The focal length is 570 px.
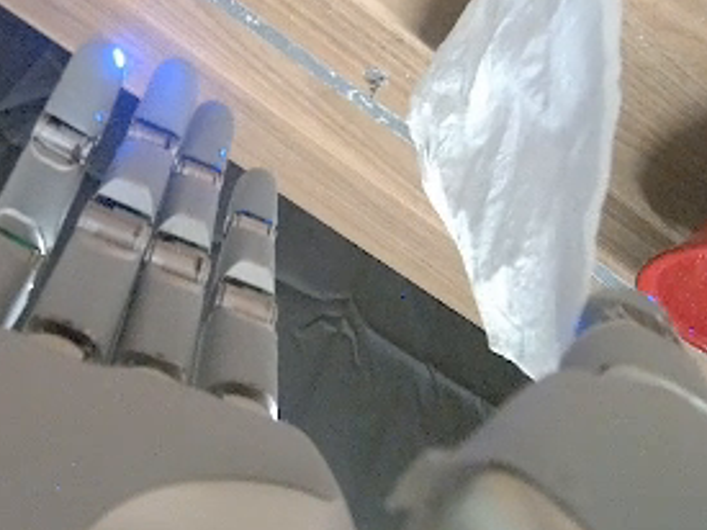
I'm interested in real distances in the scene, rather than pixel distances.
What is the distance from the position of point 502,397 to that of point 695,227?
0.440 m

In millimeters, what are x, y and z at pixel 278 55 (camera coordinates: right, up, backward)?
(-49, 123, -360)

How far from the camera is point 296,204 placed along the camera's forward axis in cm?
63.0

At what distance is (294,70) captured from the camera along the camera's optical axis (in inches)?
14.64

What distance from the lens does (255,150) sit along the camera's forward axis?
53.9 centimetres

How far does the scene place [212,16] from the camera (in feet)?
1.140

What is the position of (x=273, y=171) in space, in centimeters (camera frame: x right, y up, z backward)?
(-8.2, 8.7, -56.9)

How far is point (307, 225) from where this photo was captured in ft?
2.089

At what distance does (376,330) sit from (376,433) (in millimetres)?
106

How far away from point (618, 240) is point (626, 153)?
0.105 metres

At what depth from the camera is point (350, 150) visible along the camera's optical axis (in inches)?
17.61

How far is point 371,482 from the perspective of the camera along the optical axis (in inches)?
26.60

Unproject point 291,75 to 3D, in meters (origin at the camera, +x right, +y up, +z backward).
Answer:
(-0.043, 0.116, -0.379)

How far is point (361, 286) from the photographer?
669 millimetres

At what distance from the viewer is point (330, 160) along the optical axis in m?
0.484

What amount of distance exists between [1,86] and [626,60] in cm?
50.8
